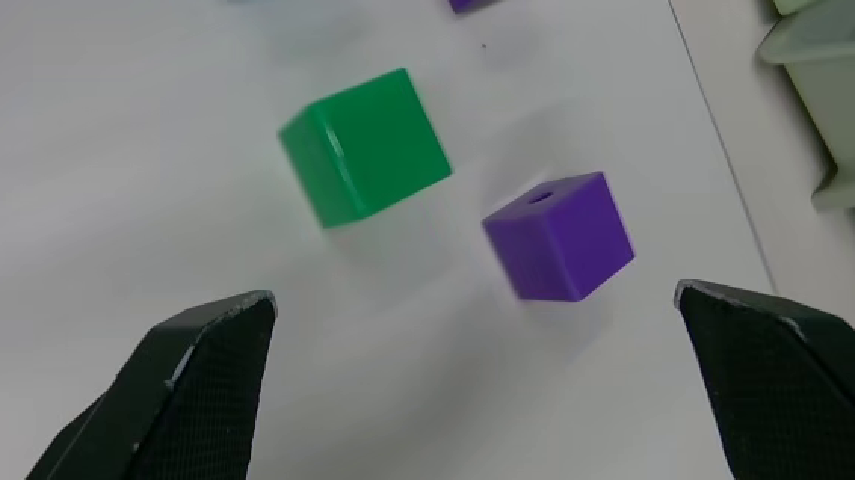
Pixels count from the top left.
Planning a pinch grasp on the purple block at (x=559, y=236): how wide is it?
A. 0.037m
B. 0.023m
A
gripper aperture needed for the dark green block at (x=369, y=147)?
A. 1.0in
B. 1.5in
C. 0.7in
B
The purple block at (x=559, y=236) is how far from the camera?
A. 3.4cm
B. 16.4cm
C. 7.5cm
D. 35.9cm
B
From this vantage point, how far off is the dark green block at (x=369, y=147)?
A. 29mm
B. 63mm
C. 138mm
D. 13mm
C
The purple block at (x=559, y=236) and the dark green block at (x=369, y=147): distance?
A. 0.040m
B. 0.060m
B
